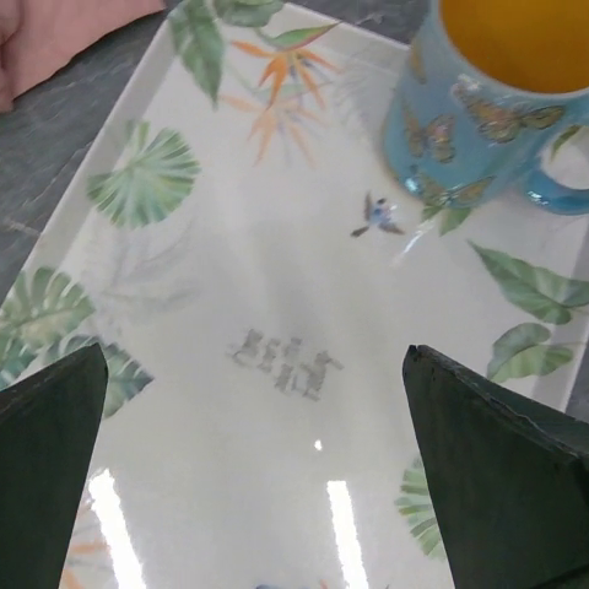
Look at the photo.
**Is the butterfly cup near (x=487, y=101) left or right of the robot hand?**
Right

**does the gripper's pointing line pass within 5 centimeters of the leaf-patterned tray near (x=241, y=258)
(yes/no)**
No

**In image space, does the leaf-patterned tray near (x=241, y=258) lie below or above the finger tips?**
Above

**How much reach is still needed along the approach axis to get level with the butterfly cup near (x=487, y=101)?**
12.0 centimeters

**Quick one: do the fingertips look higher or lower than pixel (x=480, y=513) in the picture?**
Higher

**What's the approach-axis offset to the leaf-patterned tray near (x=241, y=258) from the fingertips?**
13.7 centimeters

